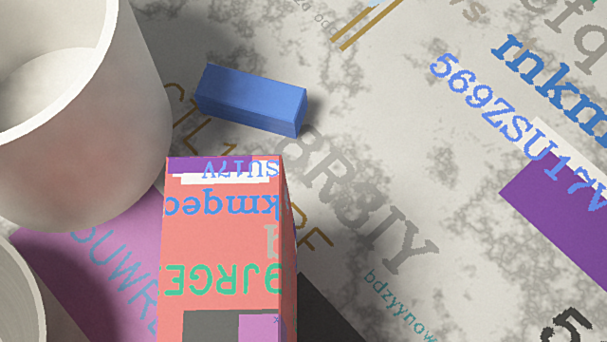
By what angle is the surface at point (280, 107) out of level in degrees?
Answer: 0
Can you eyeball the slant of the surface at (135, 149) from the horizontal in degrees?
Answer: 88
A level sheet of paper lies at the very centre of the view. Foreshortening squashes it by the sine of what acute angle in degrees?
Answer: 69
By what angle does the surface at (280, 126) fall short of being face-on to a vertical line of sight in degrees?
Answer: 90
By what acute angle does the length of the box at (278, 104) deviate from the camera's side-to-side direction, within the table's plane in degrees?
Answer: 18
